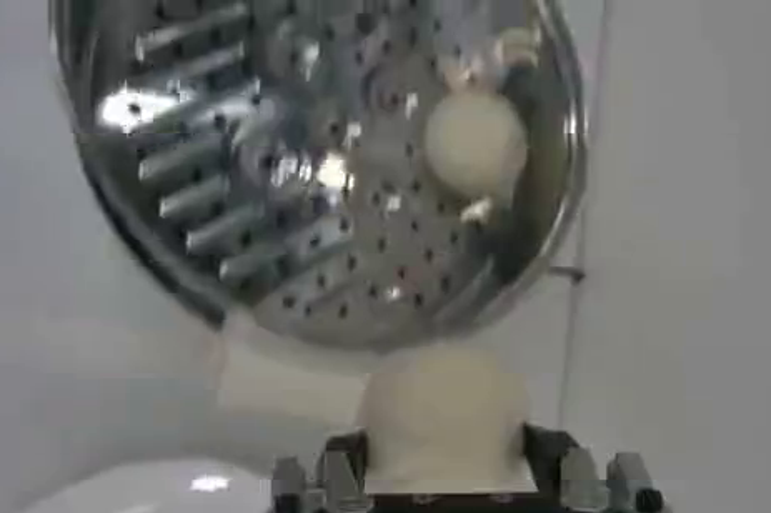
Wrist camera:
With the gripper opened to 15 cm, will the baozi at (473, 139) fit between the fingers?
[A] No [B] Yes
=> [B] Yes
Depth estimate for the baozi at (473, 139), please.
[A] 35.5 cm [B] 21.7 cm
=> [A] 35.5 cm
